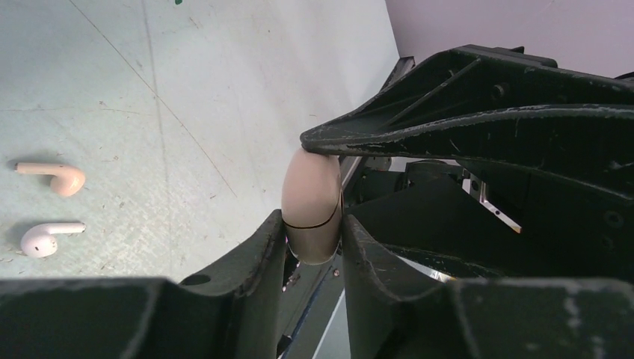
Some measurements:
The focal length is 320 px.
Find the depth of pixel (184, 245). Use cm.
26.7 cm.
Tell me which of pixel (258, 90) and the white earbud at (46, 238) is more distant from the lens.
Pixel (258, 90).
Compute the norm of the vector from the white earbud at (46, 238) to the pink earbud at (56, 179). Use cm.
3.4 cm.
